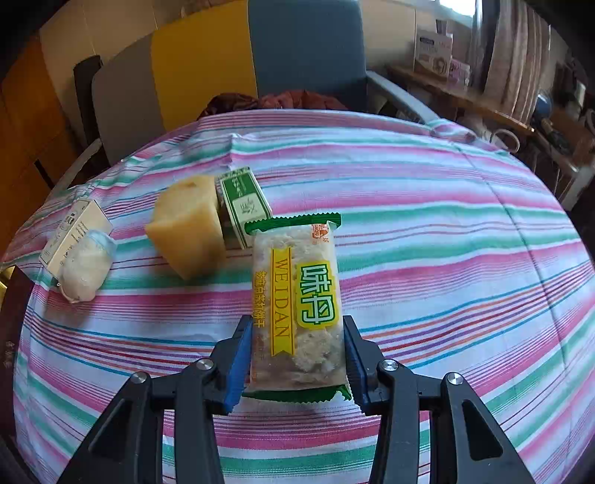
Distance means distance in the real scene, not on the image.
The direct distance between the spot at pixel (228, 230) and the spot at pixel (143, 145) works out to 0.90 meters.
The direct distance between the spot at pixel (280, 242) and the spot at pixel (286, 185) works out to 0.11 meters.
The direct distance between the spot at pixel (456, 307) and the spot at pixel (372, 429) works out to 0.10 meters.
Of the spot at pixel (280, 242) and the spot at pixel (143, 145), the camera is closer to the spot at pixel (280, 242).
